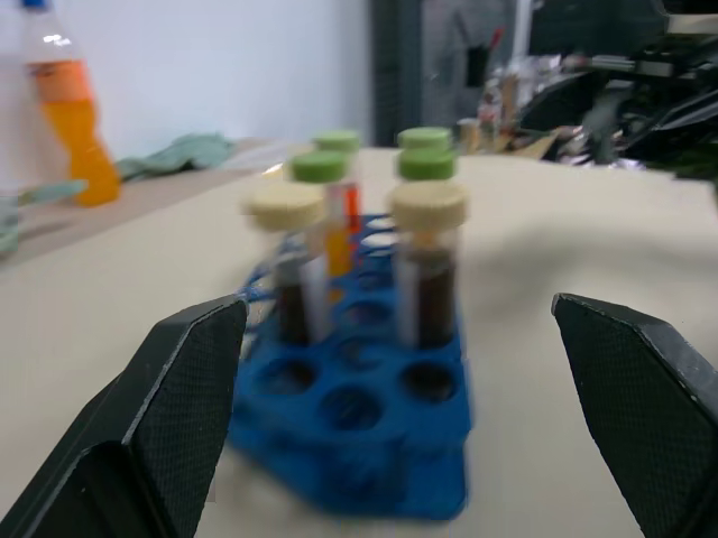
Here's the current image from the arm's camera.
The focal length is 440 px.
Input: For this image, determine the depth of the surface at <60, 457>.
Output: That's 5.5 cm.
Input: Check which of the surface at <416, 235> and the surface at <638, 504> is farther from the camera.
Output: The surface at <416, 235> is further away.
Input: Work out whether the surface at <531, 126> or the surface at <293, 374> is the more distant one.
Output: The surface at <531, 126> is farther.
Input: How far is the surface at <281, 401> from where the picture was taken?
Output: Around 18.4 cm.
